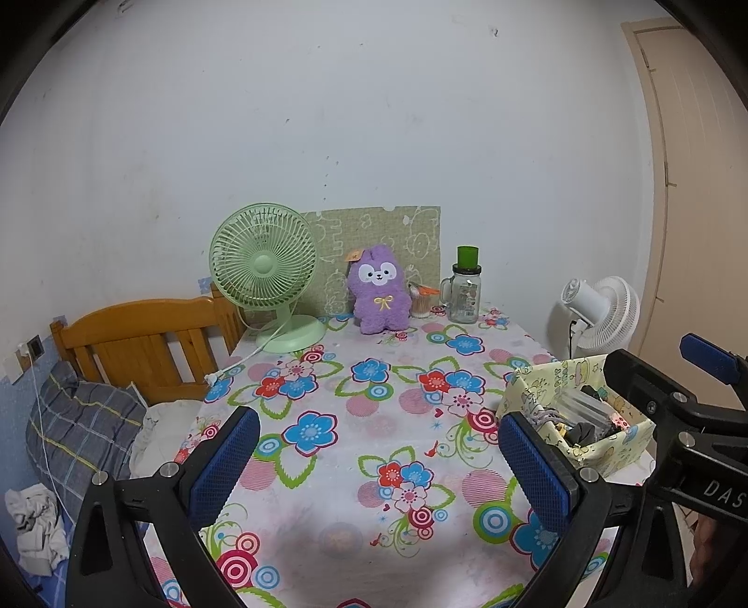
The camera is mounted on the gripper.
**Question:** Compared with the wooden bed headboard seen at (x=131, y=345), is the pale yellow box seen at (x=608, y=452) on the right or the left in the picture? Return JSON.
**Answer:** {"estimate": "right"}

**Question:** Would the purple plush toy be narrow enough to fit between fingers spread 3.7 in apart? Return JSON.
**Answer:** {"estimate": false}

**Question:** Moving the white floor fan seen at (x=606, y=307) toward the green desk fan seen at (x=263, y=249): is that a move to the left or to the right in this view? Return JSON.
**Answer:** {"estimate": "left"}

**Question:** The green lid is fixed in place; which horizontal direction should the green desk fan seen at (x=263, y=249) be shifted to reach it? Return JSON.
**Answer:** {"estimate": "right"}

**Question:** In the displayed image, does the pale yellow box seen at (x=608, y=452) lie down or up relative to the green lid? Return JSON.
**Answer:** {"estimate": "down"}

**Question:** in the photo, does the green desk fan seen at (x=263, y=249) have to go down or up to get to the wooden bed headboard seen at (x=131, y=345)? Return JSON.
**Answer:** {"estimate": "down"}

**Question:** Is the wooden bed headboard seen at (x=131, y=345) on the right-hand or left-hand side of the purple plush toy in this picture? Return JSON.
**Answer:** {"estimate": "left"}

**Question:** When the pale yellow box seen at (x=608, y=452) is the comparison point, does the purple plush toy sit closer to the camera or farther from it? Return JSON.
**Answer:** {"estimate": "farther"}

